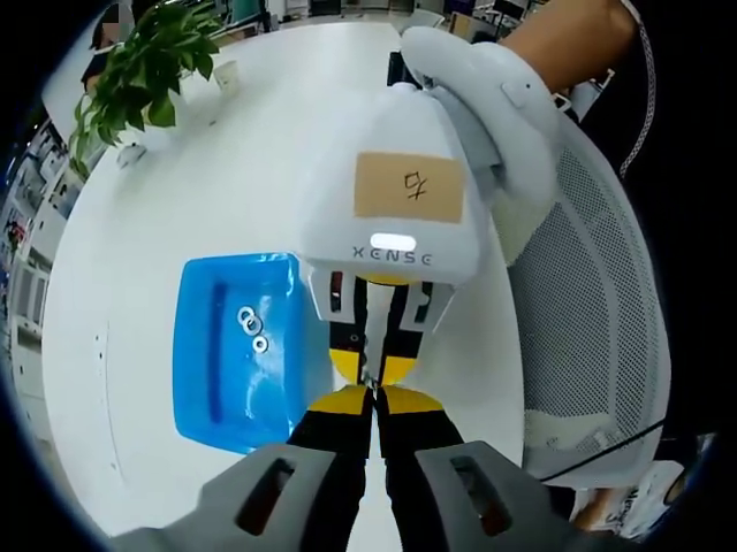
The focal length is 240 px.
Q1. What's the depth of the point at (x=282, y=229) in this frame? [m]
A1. 0.263 m

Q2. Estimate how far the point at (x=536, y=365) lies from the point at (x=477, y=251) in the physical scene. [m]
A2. 0.307 m

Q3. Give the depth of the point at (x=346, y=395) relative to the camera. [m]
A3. 0.101 m

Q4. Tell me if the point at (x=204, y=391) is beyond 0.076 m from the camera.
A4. yes

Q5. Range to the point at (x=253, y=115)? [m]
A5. 0.356 m

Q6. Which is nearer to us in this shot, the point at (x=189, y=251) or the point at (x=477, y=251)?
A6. the point at (x=477, y=251)

